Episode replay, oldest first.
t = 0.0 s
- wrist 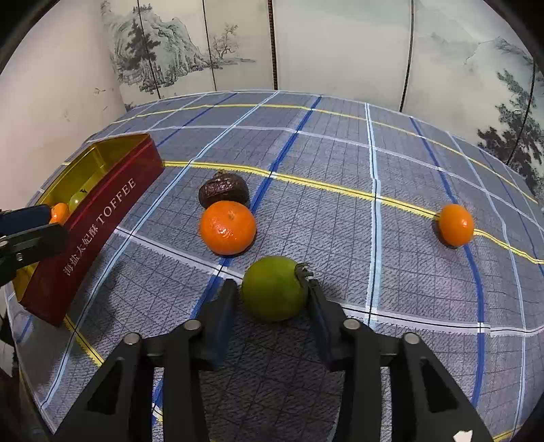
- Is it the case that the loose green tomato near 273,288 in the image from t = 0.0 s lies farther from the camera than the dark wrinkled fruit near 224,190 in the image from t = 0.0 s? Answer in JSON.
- {"answer": false}
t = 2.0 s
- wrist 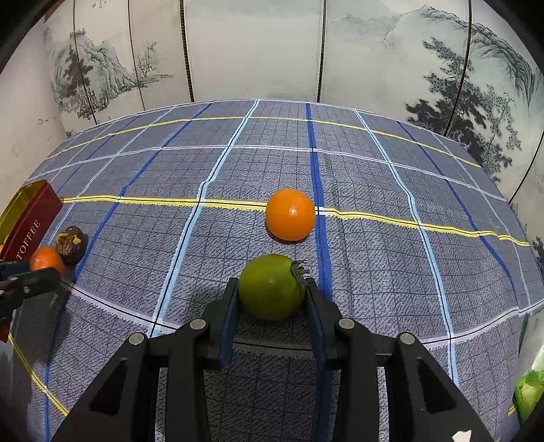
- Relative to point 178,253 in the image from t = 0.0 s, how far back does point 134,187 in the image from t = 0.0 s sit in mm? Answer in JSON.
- {"answer_mm": 39}
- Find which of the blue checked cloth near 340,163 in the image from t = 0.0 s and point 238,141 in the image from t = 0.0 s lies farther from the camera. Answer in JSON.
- {"answer": "point 238,141 in the image from t = 0.0 s"}
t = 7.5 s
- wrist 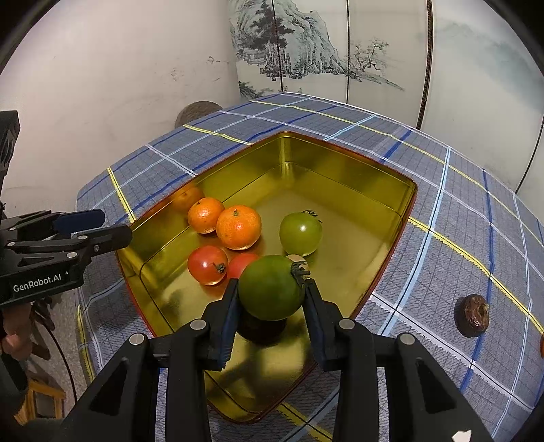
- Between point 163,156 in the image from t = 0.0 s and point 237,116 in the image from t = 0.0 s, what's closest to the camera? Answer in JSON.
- {"answer": "point 163,156 in the image from t = 0.0 s"}
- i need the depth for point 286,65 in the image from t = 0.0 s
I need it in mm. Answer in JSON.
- {"answer_mm": 608}
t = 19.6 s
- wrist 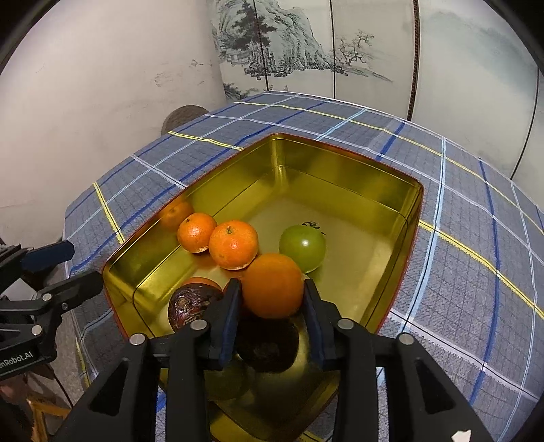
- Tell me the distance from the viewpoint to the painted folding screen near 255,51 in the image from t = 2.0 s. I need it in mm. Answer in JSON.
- {"answer_mm": 523}
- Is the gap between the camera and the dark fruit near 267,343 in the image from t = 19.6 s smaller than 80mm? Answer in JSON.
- {"answer": false}
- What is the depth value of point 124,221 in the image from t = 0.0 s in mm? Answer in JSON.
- {"answer_mm": 178}
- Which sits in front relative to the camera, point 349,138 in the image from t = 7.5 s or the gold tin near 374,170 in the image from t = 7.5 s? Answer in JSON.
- {"answer": "gold tin near 374,170 in the image from t = 7.5 s"}
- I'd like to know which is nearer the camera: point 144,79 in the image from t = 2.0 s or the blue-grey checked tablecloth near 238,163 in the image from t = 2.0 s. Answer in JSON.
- {"answer": "blue-grey checked tablecloth near 238,163 in the image from t = 2.0 s"}
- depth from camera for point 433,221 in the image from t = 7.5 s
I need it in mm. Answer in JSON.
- {"answer_mm": 191}
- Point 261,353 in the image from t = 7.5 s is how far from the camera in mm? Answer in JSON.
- {"answer_mm": 129}
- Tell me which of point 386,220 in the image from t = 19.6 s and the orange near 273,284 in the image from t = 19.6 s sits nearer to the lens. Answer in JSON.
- {"answer": "orange near 273,284 in the image from t = 19.6 s"}
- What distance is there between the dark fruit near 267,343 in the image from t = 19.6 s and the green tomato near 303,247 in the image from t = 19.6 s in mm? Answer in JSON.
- {"answer_mm": 68}
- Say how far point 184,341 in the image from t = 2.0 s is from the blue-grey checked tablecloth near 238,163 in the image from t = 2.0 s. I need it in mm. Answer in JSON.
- {"answer_mm": 190}
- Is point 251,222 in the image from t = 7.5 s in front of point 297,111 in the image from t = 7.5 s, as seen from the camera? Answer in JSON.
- {"answer": true}
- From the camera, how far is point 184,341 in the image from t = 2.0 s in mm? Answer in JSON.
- {"answer_mm": 64}
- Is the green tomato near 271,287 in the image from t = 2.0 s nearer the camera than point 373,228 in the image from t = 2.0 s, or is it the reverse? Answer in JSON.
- {"answer": "green tomato near 271,287 in the image from t = 2.0 s"}
